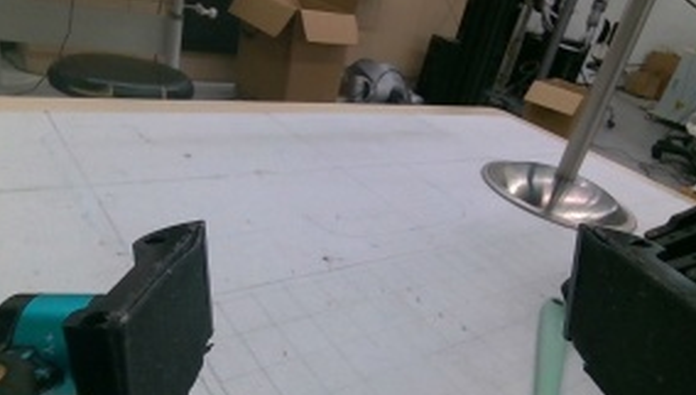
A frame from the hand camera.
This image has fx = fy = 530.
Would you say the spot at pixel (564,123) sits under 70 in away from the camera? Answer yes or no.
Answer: no
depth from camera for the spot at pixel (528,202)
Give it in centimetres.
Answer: 47.1 cm from the camera.
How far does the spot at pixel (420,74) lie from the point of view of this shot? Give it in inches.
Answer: About 137.4 in from the camera.
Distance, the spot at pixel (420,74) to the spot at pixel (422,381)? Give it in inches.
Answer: 133.5 in or so.
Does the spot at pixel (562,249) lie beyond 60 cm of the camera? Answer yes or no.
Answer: no
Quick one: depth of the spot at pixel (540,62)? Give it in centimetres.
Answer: The camera is 357.2 cm from the spot at pixel (540,62).
